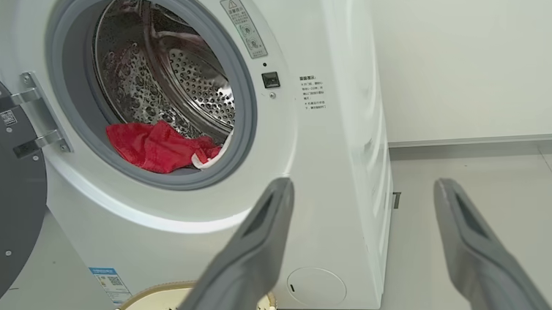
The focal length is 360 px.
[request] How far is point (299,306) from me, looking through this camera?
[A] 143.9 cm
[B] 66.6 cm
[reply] B
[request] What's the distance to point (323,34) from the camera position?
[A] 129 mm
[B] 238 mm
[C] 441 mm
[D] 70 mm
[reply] C
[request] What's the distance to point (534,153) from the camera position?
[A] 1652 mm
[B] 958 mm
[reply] B
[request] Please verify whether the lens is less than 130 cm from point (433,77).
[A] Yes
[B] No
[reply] A
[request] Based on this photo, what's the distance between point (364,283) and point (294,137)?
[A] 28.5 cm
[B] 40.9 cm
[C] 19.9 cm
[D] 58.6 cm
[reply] A
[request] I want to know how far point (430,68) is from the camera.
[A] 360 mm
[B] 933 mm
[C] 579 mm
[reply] B
